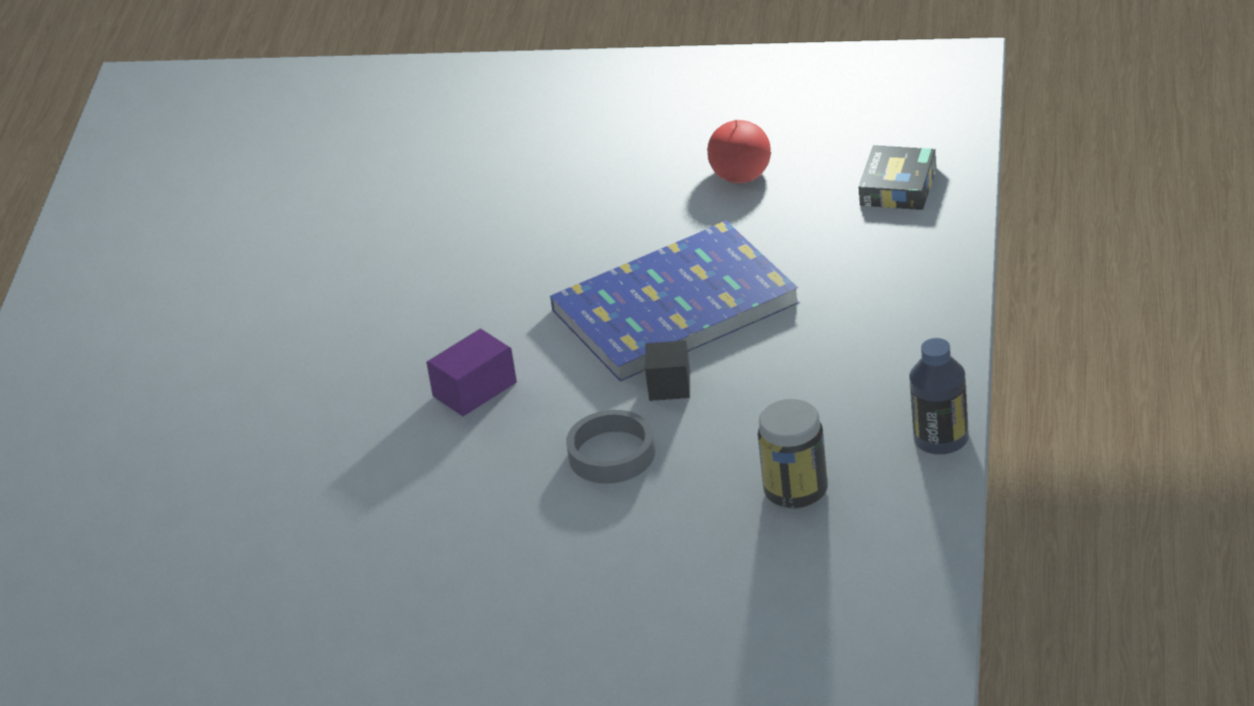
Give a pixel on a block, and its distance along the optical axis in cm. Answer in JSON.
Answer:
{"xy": [471, 372], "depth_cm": 357.2}

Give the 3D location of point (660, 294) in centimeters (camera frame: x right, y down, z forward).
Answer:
(3.7, -6.5, 369.0)

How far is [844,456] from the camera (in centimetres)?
347.5

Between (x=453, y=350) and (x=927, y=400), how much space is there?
532 millimetres

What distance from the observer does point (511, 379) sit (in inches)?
142.53

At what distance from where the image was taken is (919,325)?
3634 mm

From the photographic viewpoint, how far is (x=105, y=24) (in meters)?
5.900

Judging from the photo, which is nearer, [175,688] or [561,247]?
[175,688]

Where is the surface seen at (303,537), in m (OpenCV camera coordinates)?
(-0.337, 0.192, 3.466)

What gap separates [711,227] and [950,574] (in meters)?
0.627

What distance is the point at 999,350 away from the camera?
4.919 meters

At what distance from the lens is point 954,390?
11.202 ft

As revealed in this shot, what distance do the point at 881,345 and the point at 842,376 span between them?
0.065 metres

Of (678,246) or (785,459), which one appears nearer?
(785,459)

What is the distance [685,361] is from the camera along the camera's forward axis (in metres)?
3.556

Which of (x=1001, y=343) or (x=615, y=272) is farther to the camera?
(x=1001, y=343)

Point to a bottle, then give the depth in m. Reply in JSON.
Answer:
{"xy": [939, 399], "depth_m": 3.415}

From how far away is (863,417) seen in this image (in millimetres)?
3522

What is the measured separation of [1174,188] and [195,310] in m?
1.943
